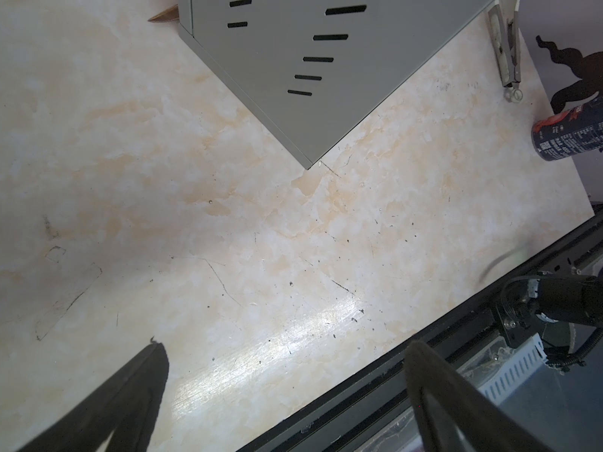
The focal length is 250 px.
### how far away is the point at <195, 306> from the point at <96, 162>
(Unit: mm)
My estimate is 165 millimeters.

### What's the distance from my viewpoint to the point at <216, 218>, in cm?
Roughly 27.0 centimeters.

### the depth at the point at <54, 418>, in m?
Around 0.205 meters.

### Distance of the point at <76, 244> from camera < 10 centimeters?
No.

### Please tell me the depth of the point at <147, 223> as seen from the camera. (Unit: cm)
24.5 centimeters from the camera.

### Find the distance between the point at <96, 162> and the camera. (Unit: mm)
Somewhere near 233 millimeters.

